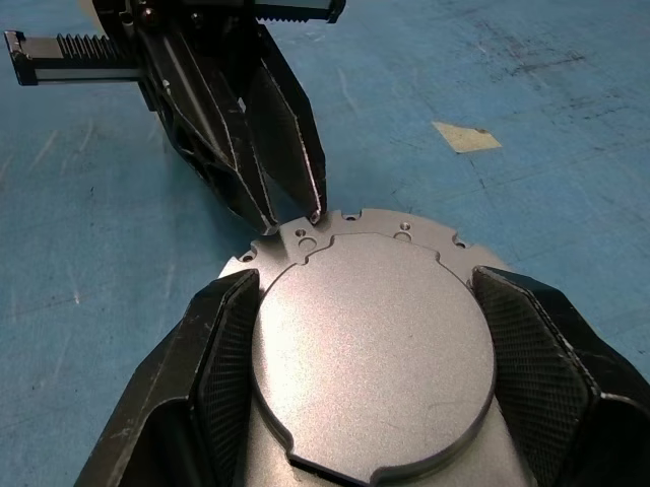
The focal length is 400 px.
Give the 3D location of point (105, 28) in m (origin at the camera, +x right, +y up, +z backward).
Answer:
(-0.070, 0.072, -0.127)

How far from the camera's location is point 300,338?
8.5 cm

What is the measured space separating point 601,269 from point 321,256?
121 millimetres

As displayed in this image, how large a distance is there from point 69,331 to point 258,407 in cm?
9.3

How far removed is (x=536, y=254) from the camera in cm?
15.8

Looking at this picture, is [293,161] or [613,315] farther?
[613,315]

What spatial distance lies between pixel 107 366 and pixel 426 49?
26.2cm

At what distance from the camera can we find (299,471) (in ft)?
0.235

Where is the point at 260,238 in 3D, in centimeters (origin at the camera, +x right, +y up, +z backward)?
(-1.7, 0.2, -10.9)

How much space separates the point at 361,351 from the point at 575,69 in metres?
0.264

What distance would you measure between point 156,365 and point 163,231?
4.34 inches

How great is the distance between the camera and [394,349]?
8.3 centimetres

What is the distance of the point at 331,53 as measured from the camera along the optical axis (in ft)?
0.858

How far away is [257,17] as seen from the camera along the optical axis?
0.440 ft

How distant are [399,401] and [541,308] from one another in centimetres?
3.2

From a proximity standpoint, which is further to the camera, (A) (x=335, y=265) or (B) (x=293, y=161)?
(B) (x=293, y=161)

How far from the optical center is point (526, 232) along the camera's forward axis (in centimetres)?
16.5

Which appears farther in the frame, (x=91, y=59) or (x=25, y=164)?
(x=25, y=164)

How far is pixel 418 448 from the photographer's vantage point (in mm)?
70

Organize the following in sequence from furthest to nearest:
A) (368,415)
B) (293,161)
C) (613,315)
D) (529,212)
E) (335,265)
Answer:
(529,212), (613,315), (293,161), (335,265), (368,415)

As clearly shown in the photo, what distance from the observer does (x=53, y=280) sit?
0.494 ft

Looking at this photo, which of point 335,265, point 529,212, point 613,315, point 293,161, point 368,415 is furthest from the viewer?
point 529,212

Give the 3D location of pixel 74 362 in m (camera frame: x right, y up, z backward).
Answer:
(-0.081, -0.038, -0.130)
